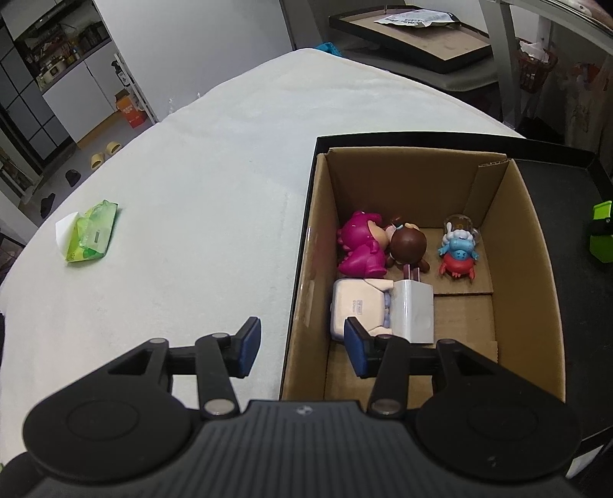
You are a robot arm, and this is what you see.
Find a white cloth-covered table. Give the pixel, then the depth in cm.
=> (191,191), 35.2 centimetres
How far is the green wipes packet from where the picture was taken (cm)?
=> 32.0
